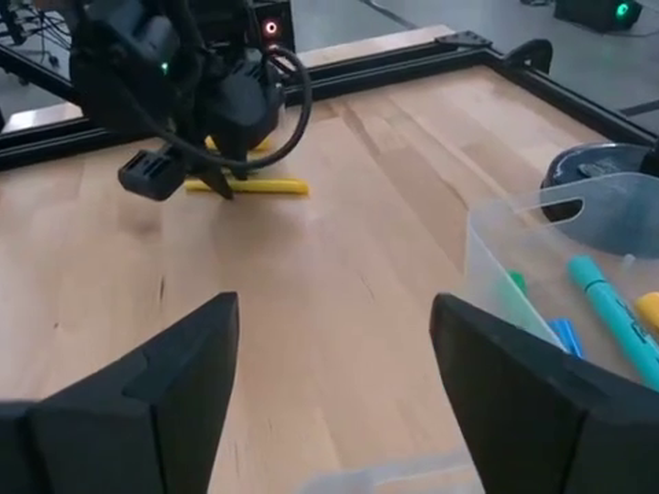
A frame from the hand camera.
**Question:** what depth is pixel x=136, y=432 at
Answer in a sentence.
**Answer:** Pixel x=136, y=432 is at a depth of 2.0 in.

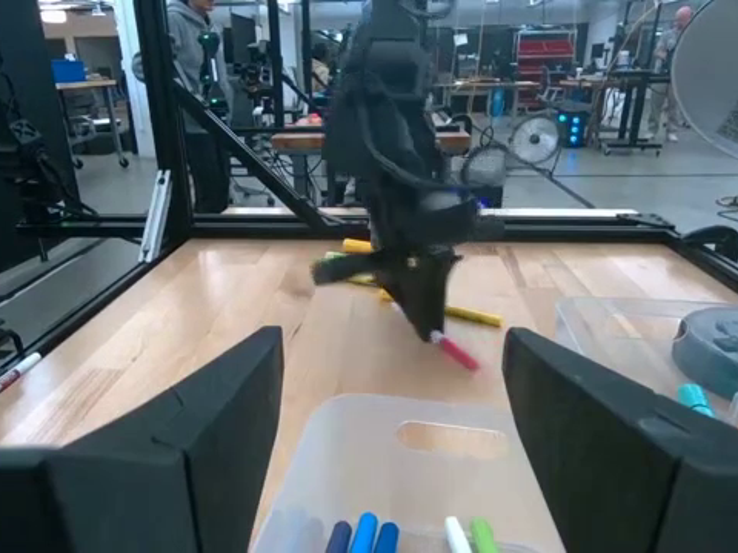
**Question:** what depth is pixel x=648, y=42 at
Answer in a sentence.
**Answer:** Pixel x=648, y=42 is at a depth of 150.6 in.

